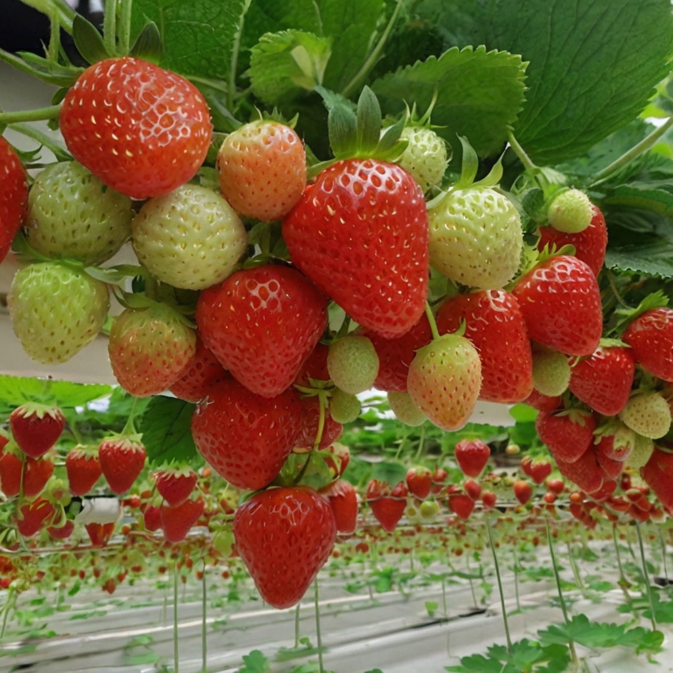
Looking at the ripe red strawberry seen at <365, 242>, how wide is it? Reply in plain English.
4.0 centimetres, roughly.
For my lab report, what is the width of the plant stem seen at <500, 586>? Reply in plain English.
Probably around 0.3 centimetres.
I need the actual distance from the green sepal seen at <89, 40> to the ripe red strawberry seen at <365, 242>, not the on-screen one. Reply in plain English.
The distance is about 9.5 centimetres.
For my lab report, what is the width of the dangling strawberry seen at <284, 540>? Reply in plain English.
Somewhere near 3.4 centimetres.
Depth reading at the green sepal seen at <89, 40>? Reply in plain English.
25.8 centimetres from the camera.
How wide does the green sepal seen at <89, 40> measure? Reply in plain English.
That'd be about 0.7 centimetres.
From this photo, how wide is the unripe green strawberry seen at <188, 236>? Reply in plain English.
Best guess: 3.2 centimetres.
